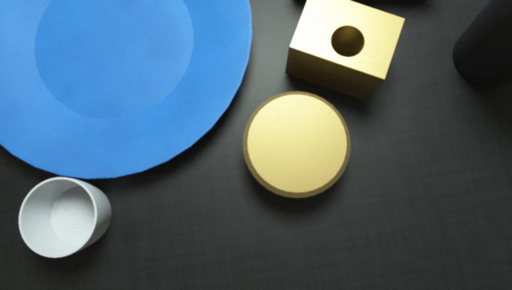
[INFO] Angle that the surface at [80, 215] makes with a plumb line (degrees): 90
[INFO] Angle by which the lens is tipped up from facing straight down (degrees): 9
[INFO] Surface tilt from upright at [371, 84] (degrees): 0
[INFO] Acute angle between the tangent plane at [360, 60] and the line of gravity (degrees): 90
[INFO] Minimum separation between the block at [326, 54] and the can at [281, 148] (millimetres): 20
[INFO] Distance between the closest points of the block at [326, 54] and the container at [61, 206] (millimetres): 187
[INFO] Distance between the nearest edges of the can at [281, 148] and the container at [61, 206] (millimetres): 119
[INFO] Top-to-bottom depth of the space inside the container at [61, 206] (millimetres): 33
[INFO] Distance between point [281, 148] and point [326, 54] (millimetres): 78
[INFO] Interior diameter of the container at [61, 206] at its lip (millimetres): 57
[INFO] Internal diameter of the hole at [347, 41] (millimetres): 26
